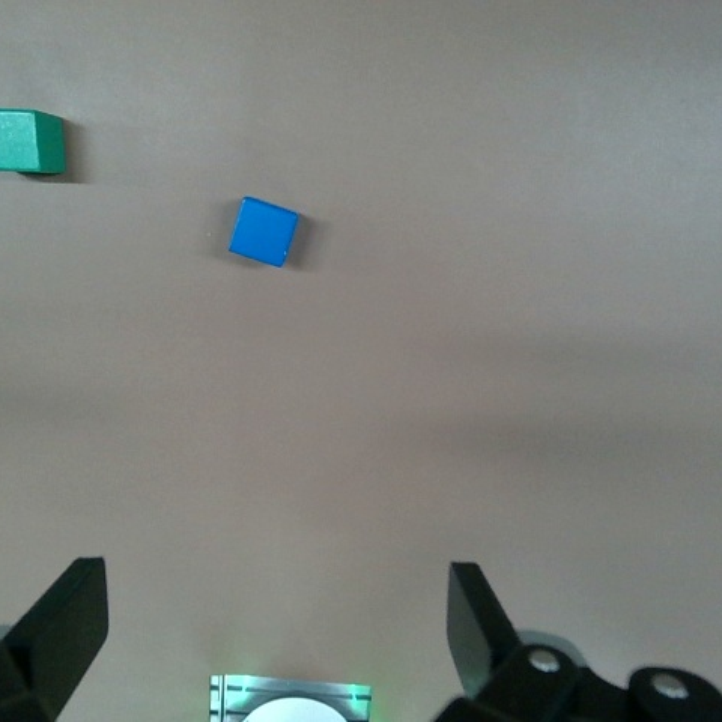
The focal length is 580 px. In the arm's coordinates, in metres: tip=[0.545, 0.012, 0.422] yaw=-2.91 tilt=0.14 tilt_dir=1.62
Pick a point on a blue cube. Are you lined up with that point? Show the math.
Blue cube: pixel (263, 232)
Going straight down, the gripper lands at: (318, 316)
Gap right in the picture ≈ -0.046 m
Gap up in the picture ≈ 0.083 m
Picture right, in the arm's axes = (cos(yaw), sin(yaw)) = (cos(-2.91), sin(-2.91)) = (-0.973, -0.230)
Picture up, in the arm's axes = (-sin(yaw), cos(yaw)) = (0.230, -0.973)
Move = gap right * picture right + gap up * picture up = -0.046 * (-0.973, -0.230) + 0.083 * (0.230, -0.973) = (0.064, -0.070) m
New position = tip + move = (0.545, 0.012) + (0.064, -0.070) = (0.609, -0.058) m
Length of the move = sqrt(0.064^2 + (-0.070)^2) = 0.095 m
Lined up (within 0.02 m)? 0.095 >= 0.02, so no
